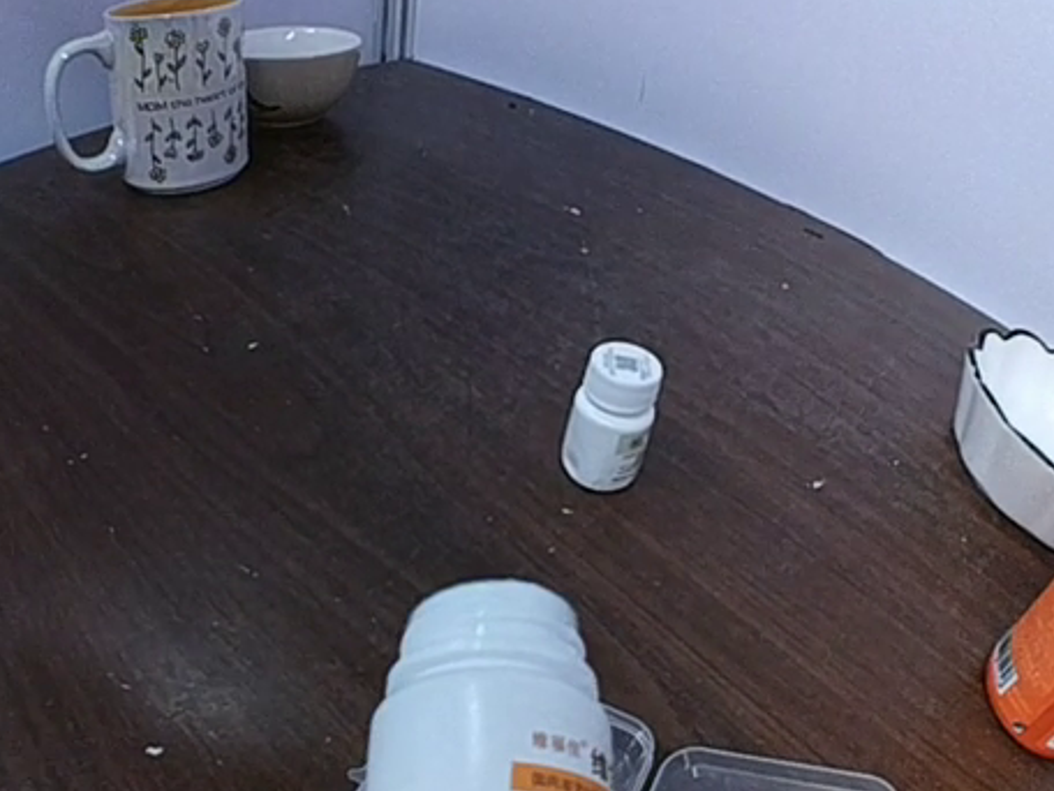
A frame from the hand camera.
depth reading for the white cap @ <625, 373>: 0.259 m
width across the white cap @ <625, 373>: 0.025 m
